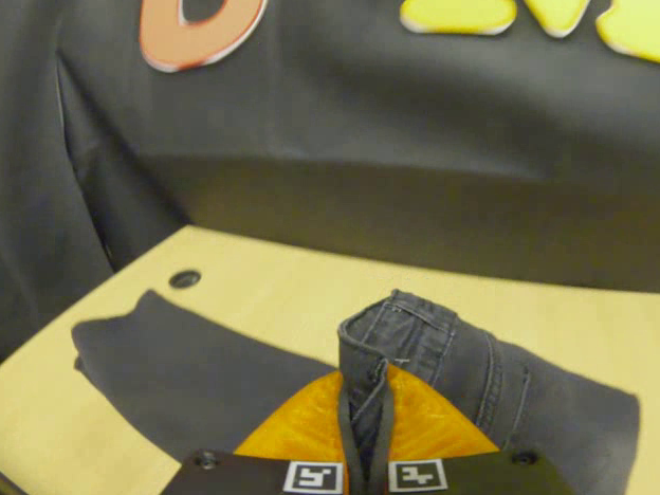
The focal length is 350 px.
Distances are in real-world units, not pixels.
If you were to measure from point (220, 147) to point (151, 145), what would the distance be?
4.60 inches

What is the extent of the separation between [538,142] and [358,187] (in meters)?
0.230

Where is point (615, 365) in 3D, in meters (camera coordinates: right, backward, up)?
(0.319, -0.264, -0.163)

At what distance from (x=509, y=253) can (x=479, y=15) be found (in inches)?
12.86

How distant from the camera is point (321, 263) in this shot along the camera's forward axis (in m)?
0.489

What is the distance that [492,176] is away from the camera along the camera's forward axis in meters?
0.343

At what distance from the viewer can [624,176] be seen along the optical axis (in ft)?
0.870

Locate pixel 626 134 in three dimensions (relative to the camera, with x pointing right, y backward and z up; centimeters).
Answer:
(31.4, -23.8, 13.2)

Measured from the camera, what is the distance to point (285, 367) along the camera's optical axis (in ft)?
1.034

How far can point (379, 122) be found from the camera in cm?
36.2

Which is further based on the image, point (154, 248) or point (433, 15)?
point (154, 248)

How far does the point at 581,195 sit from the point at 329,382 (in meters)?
0.360

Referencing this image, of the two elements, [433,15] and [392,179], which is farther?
[392,179]

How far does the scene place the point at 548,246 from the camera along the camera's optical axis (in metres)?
0.364

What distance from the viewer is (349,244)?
487mm

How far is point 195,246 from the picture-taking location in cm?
53.9

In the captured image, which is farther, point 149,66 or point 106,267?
point 106,267

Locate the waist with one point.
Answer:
(402, 330)
